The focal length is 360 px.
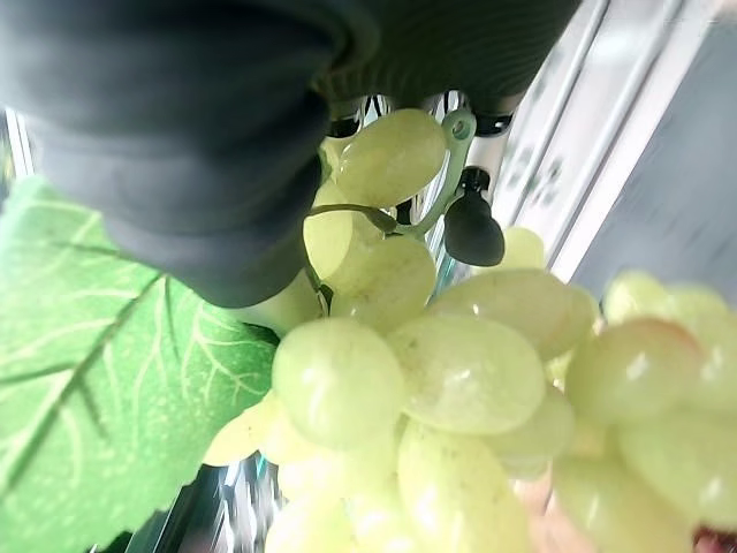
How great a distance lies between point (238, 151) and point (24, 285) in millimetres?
55

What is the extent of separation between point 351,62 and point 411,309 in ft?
0.196

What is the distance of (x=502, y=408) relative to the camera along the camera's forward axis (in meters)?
0.073

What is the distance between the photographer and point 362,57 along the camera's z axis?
61 mm

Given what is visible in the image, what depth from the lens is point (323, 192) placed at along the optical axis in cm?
11.0

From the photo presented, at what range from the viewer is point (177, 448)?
76 millimetres

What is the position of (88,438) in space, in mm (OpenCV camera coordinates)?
(-50, 27, 70)

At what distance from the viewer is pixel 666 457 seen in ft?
0.244

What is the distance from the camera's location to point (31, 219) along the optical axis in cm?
6.5

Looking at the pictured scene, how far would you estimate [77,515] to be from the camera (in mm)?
65

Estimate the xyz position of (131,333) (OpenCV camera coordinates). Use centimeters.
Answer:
(-4.6, 0.8, 7.7)

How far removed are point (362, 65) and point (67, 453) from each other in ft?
0.292

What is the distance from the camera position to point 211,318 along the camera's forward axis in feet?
0.273

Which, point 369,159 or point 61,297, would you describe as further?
point 369,159

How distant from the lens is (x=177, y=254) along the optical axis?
0.055 metres

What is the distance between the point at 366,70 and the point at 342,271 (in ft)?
0.166

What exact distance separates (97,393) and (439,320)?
7.3 centimetres

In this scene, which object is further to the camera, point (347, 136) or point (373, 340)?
point (347, 136)

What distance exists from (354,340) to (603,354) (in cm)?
5.7

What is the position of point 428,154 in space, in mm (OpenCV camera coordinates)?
(22, -39, 102)

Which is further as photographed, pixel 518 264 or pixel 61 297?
pixel 518 264
